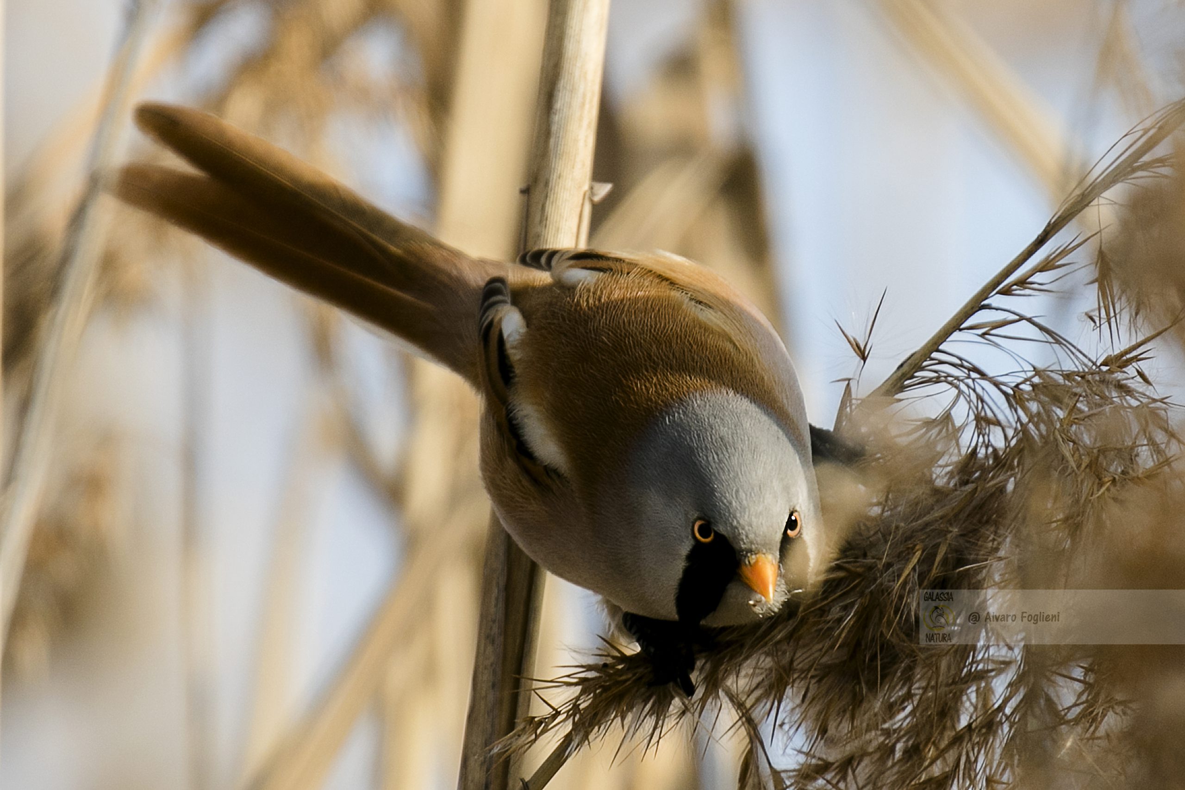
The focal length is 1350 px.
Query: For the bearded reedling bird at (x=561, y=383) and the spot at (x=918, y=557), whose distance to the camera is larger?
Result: I think the bearded reedling bird at (x=561, y=383).
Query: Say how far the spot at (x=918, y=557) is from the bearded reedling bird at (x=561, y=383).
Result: Approximately 6.3 centimetres.
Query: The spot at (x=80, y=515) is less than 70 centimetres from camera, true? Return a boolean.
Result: True
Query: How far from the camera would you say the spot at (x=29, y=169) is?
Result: Depth: 24.8 centimetres.
